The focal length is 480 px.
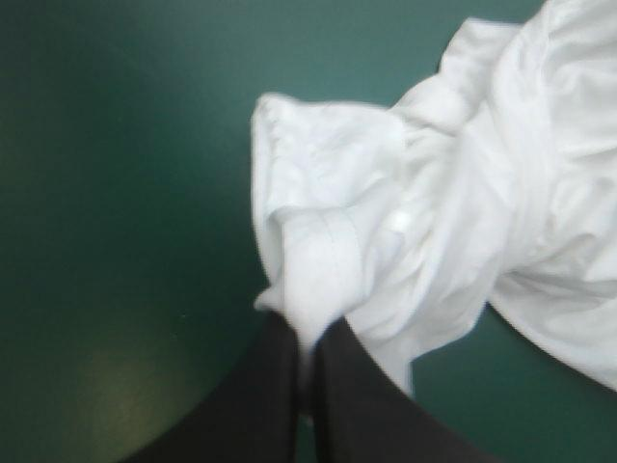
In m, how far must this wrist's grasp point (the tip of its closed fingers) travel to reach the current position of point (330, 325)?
0.02

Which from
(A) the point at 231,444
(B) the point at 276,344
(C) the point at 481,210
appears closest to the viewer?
(A) the point at 231,444

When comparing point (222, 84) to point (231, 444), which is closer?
point (231, 444)

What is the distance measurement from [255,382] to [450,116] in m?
0.25

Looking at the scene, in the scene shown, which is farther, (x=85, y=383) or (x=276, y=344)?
(x=85, y=383)

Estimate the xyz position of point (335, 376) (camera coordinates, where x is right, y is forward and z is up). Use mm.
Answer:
(5, 82, -29)

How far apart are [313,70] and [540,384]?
24.7cm

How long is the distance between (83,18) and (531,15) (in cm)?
29.1

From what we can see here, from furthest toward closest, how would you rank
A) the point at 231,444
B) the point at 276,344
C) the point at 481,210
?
the point at 481,210, the point at 276,344, the point at 231,444

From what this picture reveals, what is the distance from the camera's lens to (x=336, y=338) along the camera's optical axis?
9.5 cm

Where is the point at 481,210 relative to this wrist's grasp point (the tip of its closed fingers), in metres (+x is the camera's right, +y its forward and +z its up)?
(0.092, 0.133, 0.030)

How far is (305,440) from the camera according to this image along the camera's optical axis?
0.990 feet

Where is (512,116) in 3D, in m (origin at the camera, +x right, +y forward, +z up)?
(0.118, 0.273, 0.052)

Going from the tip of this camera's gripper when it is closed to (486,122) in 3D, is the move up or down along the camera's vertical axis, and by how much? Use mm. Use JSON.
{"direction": "up", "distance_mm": 80}

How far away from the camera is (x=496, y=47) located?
1.001 feet

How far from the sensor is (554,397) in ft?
0.99

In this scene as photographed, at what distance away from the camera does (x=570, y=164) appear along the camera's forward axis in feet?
0.90

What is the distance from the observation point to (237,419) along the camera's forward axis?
6.9 cm

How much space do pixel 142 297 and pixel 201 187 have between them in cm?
8.0

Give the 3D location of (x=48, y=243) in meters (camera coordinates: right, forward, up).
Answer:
(-0.163, 0.307, -0.023)

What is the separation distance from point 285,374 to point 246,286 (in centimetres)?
23.1

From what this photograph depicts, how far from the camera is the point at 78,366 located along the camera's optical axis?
0.30m

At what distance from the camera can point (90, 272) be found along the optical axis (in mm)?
307

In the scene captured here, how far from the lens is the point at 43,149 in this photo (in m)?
0.31

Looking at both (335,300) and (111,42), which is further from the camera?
(111,42)

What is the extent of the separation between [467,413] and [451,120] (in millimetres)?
182

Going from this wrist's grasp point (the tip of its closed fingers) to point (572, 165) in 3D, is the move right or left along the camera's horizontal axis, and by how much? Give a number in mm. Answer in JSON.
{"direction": "right", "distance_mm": 151}
